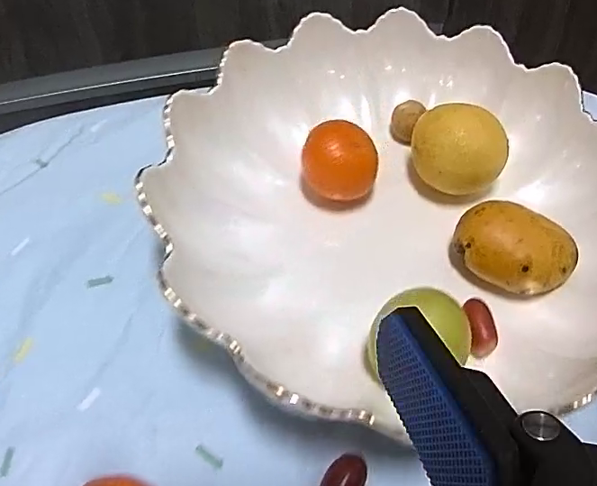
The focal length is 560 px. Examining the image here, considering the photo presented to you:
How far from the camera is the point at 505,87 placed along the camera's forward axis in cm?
34.7

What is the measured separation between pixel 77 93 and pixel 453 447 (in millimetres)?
516

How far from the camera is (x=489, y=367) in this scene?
269mm

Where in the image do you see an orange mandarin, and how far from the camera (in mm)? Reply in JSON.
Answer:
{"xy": [339, 160], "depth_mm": 308}

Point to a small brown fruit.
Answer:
(406, 121)

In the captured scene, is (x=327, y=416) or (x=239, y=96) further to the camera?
(x=239, y=96)

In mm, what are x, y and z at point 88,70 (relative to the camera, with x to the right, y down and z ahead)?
(-206, -170, 502)

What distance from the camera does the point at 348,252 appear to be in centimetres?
31.5

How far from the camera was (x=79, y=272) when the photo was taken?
0.988ft

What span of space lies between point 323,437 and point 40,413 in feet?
0.455

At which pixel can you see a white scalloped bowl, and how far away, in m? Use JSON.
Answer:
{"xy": [242, 236], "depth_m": 0.310}

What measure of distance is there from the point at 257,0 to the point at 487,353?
0.385 metres

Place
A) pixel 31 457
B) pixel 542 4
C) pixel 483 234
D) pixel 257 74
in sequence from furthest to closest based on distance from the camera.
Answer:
pixel 542 4 → pixel 257 74 → pixel 483 234 → pixel 31 457

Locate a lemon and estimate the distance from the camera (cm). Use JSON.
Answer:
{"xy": [458, 148], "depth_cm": 30.4}

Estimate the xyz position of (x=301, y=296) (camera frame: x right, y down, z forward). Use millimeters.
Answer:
(2, 28, 295)

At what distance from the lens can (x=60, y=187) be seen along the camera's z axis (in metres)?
0.339

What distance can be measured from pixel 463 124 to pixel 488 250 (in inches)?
2.91

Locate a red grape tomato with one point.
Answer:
(478,326)

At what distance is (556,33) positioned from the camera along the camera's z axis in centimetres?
61.1

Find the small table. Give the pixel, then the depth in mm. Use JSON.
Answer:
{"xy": [26, 236], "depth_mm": 313}

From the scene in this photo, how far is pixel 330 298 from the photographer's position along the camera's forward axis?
29.5cm

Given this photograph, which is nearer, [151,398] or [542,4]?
[151,398]

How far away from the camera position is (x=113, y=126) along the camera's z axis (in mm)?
377
